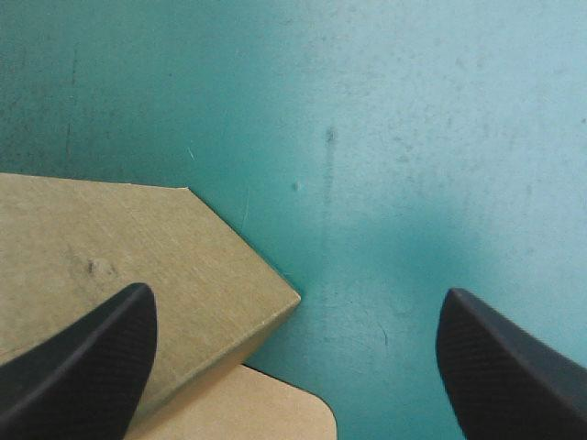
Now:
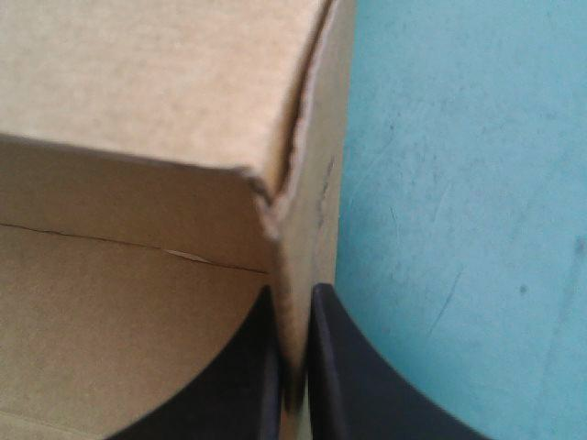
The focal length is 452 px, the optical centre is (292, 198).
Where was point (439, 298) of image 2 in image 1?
[236, 211]
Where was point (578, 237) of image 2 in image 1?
[326, 128]
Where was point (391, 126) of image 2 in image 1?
[169, 76]
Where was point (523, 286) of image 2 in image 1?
[293, 182]
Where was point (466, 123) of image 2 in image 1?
[225, 53]
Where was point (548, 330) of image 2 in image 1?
[317, 211]
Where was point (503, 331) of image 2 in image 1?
[285, 222]
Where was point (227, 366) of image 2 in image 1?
on the gripper
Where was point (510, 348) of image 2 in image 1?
[293, 234]
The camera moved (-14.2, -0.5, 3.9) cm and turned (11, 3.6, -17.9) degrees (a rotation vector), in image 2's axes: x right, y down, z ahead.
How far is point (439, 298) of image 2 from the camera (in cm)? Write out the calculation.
Same point in image 1: (236, 211)
Lens distortion: small
Corrected for the turn = (236, 211) rotated by (-11, -3.6, 17.9) degrees = (191, 275)
Shift in x = 191 - 439 = -248 px
Pixels from centre = 191 - 292 = -101 px
Depth = (focal length · move right - pixels from centre · move ahead) / shift = (452 · (-14.2) - (-101) · 3.9) / (-248) = (-6418.4 - (-393.9)) / (-248) = -6024.5 / (-248) = 24.3 cm
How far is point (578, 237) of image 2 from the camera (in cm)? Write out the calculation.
Same point in image 1: (326, 128)
Lens distortion: small
Corrected for the turn = (326, 128) rotated by (-11, -3.6, 17.9) degrees = (304, 223)
Shift in x = 304 - 578 = -274 px
Pixels from centre = 304 - 292 = 12 px
Depth = (focal length · move right - pixels from centre · move ahead) / shift = (452 · (-14.2) - 12 · 3.9) / (-274) = (-6418.4 - 46.8) / (-274) = -6465.2 / (-274) = 23.6 cm
